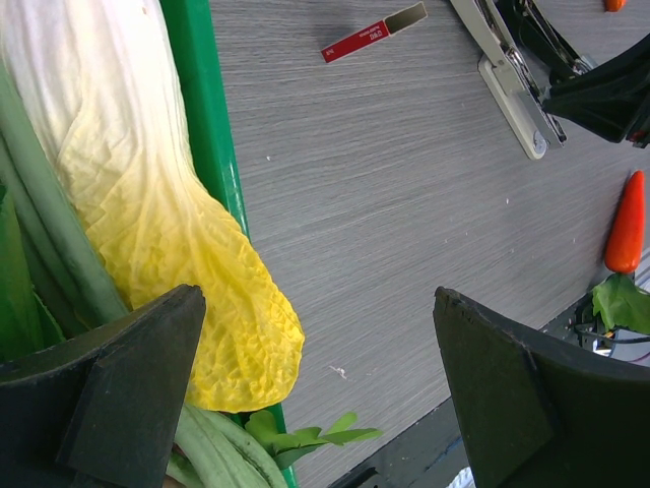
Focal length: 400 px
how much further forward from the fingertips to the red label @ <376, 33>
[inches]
approximately 7.2 inches
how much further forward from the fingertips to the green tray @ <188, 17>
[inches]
approximately 4.7 inches
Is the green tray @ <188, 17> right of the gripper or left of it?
left
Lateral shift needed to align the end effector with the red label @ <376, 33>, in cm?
right by 3.7 centimeters
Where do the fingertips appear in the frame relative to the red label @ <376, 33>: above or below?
below
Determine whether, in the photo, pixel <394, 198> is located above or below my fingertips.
above
